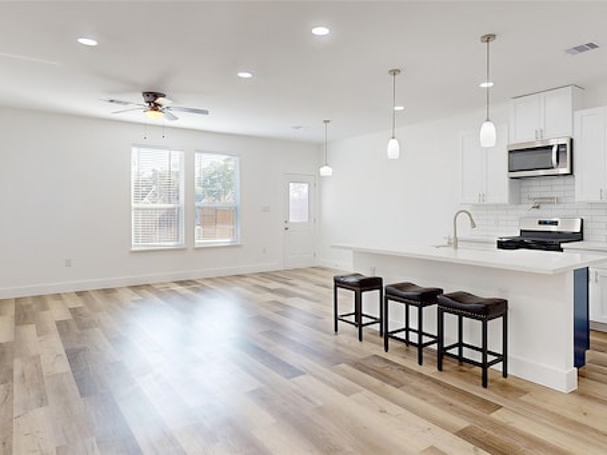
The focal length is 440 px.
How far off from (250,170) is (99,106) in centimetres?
304

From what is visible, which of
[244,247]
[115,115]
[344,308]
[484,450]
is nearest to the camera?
[484,450]

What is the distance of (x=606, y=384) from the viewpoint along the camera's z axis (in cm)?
296

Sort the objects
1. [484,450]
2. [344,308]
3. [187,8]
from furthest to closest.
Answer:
[344,308], [187,8], [484,450]

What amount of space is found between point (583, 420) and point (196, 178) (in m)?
7.01

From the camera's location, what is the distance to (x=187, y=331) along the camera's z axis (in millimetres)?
4700

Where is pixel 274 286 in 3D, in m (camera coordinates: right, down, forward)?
(-0.46, 0.95, 7.22)

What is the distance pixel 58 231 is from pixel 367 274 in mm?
4959

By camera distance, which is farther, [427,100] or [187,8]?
[427,100]

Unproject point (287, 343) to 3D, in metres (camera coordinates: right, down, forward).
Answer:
(-0.14, 1.09, 4.18)

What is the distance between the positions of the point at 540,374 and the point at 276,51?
3.42m

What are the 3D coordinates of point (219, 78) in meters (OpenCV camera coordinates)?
(-0.89, -1.61, 4.85)

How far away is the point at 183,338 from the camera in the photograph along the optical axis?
4466 millimetres

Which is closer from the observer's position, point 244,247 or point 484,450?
point 484,450

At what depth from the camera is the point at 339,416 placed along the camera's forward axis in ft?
8.85

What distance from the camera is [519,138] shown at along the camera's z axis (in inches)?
205

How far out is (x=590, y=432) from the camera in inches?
91.9

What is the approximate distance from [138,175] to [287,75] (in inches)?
157

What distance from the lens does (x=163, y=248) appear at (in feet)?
25.7

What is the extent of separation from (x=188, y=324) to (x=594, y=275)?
14.2 feet

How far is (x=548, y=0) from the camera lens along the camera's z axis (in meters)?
2.87

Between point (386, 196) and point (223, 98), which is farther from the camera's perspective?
point (386, 196)

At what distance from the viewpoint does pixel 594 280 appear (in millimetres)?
4243
